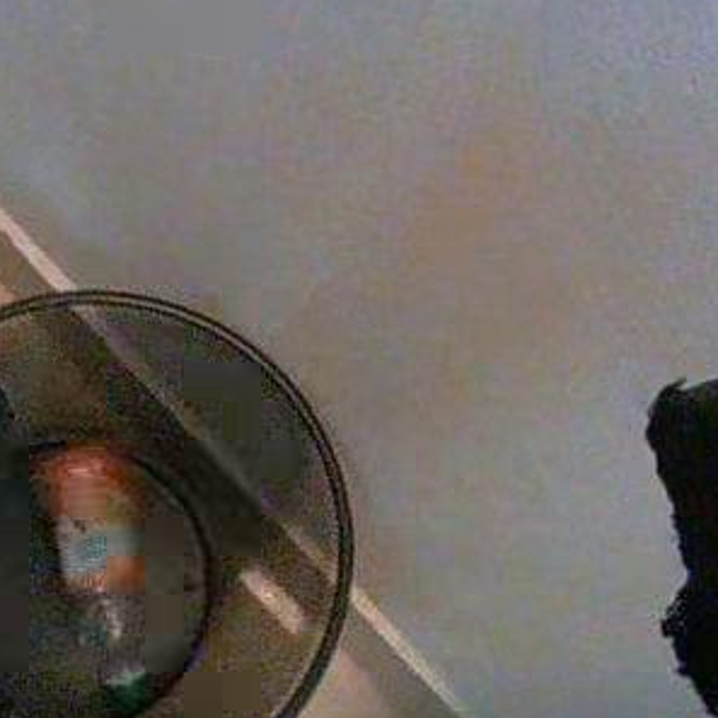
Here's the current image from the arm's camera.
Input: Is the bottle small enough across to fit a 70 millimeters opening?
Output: yes
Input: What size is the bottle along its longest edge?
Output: 188 millimeters or so.
